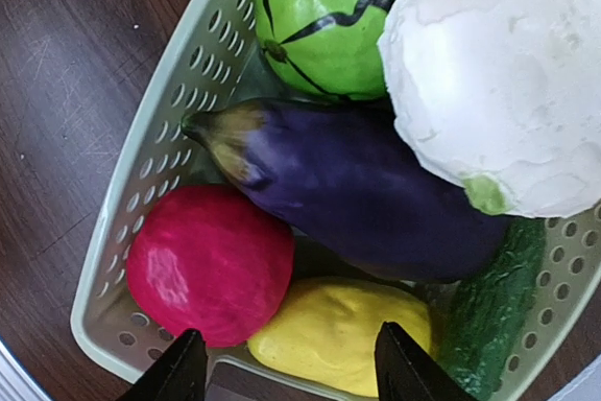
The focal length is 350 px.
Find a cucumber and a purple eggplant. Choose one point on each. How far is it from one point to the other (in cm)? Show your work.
Cucumber: pixel (493, 302), depth ≈ 13.4 cm
Purple eggplant: pixel (331, 169), depth ≈ 11.8 cm
Difference in the image plane ≈ 10.2 cm
Depth difference = 13.4 - 11.8 = 1.6 cm
Distance = sqrt(difference in the image plane^2 + depth difference^2) = sqrt(10.2^2 + 1.6^2) = 10.3 cm
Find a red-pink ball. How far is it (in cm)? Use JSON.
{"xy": [210, 266], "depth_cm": 12.5}
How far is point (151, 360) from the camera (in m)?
0.129
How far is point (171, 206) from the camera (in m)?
0.136
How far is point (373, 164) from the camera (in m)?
0.118
